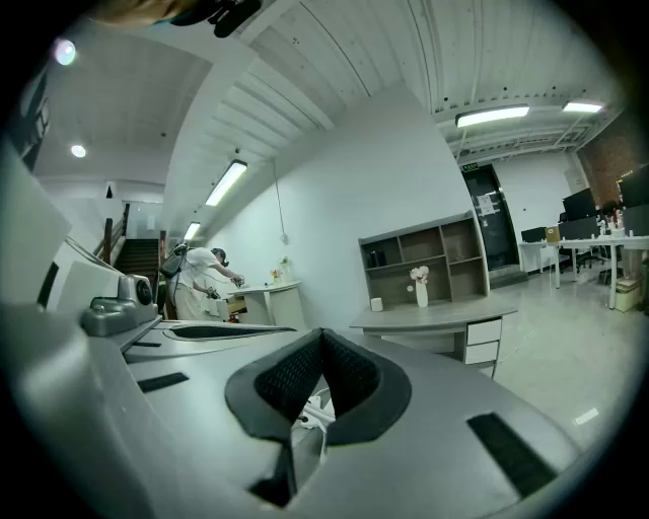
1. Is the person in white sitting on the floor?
No, the person in white is standing and leaning forward.
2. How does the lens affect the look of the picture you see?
The wide fisheye lens bends straight lines and leaves dark, rounded corners.
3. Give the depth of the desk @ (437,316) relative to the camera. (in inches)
29.5
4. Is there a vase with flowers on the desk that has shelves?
Yes, a white vase with pale flowers stands on that desk.
